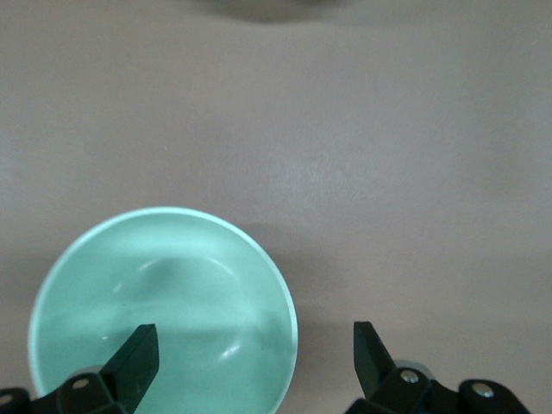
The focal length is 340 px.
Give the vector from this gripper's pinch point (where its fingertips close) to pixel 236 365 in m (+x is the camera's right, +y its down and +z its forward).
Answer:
(-0.013, 0.029, 0.025)

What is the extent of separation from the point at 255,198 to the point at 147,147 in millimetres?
77

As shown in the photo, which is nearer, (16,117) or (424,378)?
(424,378)

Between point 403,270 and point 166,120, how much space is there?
183 millimetres

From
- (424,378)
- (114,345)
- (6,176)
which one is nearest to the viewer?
(424,378)

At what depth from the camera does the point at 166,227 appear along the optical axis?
0.172 metres

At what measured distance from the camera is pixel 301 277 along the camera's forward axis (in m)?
0.216

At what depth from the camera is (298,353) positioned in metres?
0.213

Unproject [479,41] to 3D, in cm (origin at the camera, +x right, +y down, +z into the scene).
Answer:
(13.9, -11.5, 22.8)

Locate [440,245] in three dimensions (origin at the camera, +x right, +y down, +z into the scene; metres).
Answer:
(0.108, 0.025, 0.221)

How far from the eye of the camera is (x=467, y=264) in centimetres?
22.1

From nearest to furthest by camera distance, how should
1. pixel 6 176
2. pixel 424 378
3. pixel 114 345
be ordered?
pixel 424 378, pixel 114 345, pixel 6 176

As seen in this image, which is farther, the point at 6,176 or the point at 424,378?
the point at 6,176

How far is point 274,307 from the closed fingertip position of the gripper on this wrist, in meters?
0.018

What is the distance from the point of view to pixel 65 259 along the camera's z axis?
155 millimetres

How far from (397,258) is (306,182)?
0.078 meters

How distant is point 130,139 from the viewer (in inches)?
8.44

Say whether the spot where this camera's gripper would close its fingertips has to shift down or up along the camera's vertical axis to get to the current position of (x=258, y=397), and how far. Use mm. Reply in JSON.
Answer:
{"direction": "down", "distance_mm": 38}

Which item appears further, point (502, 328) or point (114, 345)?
point (502, 328)

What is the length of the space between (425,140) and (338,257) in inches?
3.88

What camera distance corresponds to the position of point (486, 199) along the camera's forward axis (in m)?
0.224

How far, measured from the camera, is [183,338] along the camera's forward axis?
0.193m

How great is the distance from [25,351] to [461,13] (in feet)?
1.185

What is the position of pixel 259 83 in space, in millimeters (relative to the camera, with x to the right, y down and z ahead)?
(-13, -83, 220)

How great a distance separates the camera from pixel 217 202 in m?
0.216

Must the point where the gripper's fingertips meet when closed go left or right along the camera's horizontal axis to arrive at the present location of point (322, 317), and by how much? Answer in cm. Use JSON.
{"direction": "right", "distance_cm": 3.9}

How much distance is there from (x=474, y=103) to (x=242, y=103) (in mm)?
158
